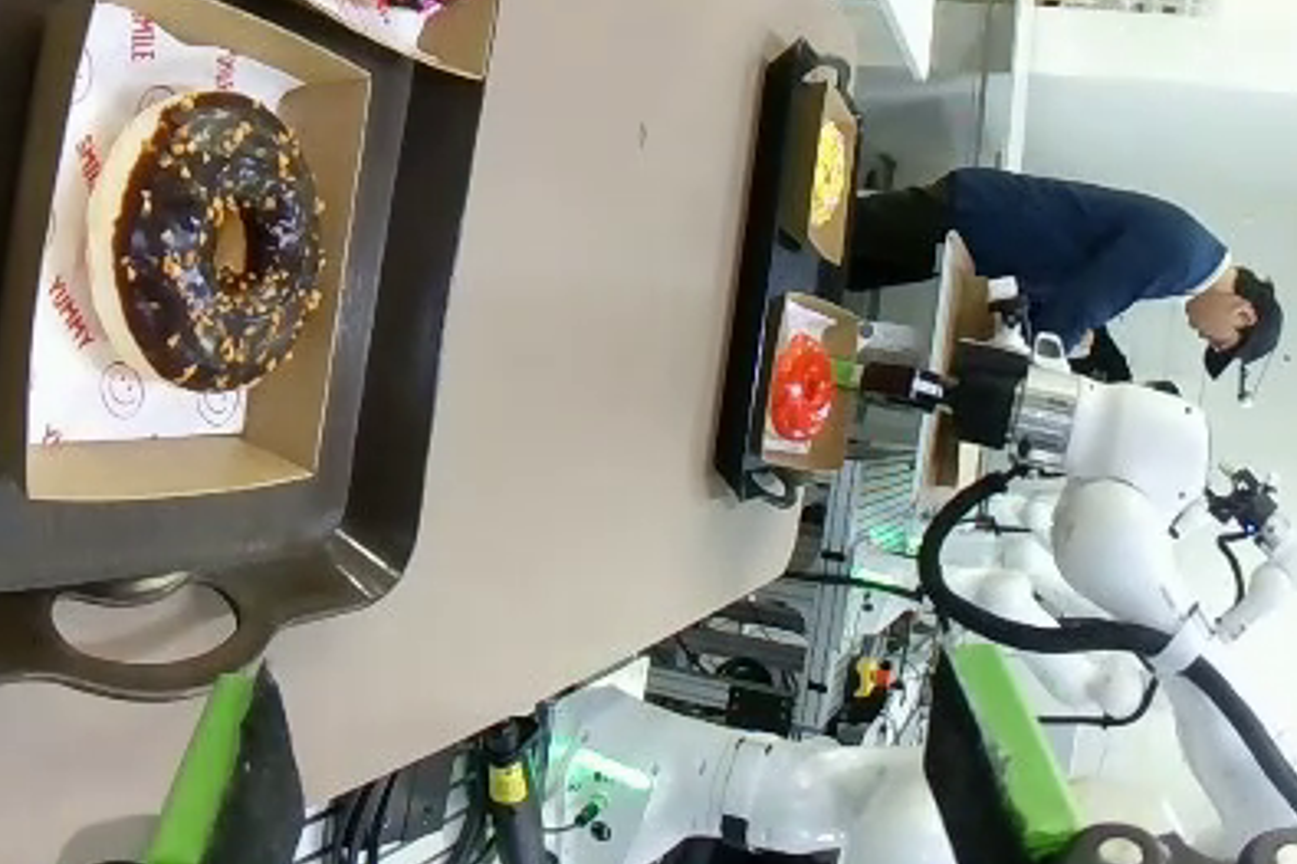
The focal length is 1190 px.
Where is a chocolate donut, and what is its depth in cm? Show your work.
Location: (205, 195)
Endpoints: (203, 93), (203, 389)
Apparent size = 389 - 93 = 296 px
True size ~ 9.0 cm
Depth = focal length * true size / apparent size = 1190 * 9.0 / 296 = 36.2 cm
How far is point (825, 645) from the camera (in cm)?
267.1
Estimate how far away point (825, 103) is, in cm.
102.3
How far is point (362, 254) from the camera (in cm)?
48.1
